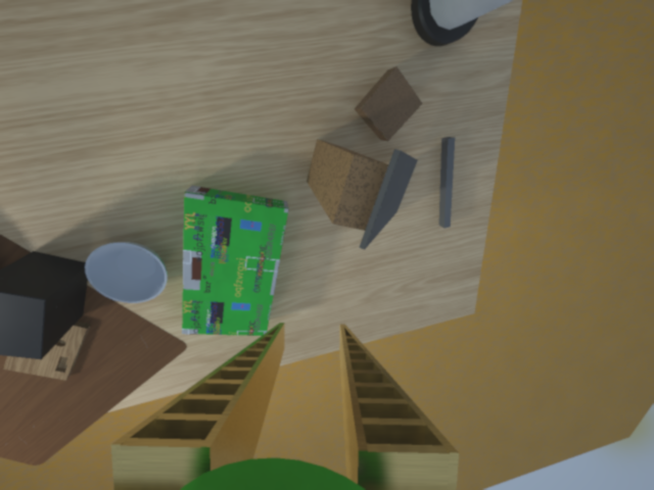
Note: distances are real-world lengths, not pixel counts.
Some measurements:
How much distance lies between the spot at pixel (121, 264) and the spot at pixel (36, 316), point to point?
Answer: 0.10 m
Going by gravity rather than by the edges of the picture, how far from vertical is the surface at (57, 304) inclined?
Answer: 0°
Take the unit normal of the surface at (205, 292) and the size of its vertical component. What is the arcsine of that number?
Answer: 90°
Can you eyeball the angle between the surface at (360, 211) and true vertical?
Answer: 90°
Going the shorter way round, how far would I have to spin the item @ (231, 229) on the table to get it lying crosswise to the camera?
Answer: 77°
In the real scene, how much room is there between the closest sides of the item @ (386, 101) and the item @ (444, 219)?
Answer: 0.07 m
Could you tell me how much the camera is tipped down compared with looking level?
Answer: 62°
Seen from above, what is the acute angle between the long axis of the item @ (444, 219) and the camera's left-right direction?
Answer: 80°
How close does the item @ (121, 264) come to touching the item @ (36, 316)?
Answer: 0.01 m
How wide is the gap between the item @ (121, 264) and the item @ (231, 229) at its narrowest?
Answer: 0.02 m
